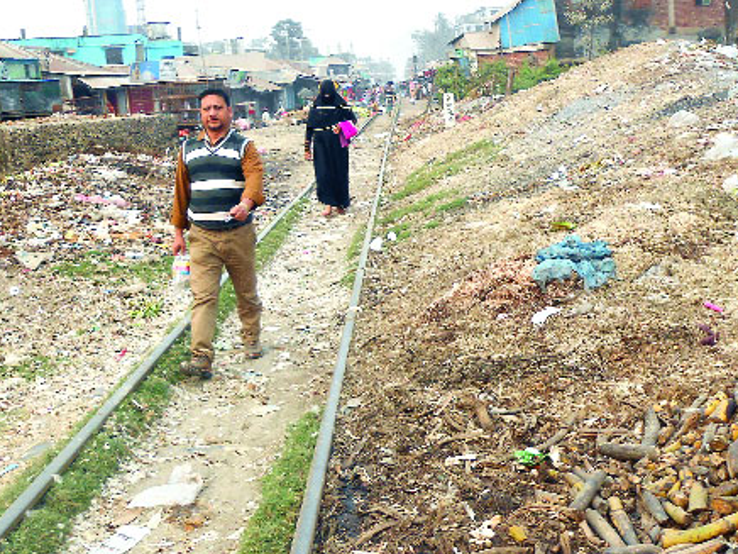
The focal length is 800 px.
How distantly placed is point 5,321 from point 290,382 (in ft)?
11.7

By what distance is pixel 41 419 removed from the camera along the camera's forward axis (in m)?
5.91

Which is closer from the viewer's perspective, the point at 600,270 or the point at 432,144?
the point at 600,270

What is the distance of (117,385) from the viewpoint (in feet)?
20.9

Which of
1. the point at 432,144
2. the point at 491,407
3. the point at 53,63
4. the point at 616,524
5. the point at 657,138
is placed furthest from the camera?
the point at 53,63

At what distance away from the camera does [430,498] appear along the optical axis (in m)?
4.30

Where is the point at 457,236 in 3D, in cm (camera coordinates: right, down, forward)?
(112, -51, 1008)

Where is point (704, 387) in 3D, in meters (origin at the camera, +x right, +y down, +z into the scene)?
(1.97, 0.65, 4.70)

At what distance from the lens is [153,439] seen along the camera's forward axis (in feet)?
18.1

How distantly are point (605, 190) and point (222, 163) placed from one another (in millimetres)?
5255

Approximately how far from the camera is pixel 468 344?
20.3ft

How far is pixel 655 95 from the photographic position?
1508cm

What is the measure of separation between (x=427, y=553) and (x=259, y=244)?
7429 millimetres

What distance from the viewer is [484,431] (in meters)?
4.88

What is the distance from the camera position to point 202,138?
6.27 metres

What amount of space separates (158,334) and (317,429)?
2.86 meters

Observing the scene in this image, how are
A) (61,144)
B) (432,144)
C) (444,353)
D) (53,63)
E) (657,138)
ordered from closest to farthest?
(444,353) < (657,138) < (61,144) < (432,144) < (53,63)

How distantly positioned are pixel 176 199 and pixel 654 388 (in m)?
3.82

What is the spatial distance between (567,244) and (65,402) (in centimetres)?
440

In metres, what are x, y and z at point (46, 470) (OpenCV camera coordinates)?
(-1.88, 1.12, 4.71)

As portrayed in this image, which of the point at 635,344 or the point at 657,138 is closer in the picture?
the point at 635,344

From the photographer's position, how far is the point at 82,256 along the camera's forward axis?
10.4 meters

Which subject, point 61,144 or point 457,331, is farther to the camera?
point 61,144
